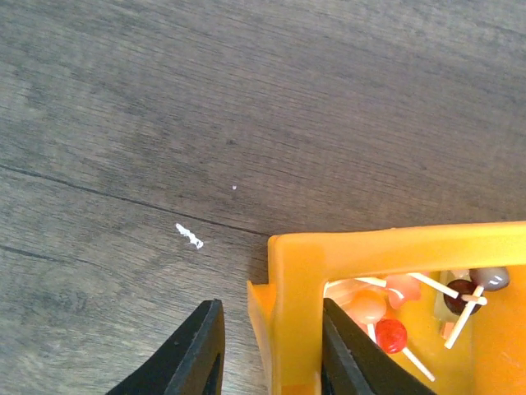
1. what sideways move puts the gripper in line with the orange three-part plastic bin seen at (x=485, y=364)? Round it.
10cm to the right
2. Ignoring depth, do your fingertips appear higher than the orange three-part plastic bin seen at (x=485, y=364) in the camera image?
yes
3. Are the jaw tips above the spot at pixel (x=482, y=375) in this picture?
yes
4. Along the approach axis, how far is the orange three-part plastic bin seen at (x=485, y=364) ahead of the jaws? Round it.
3cm
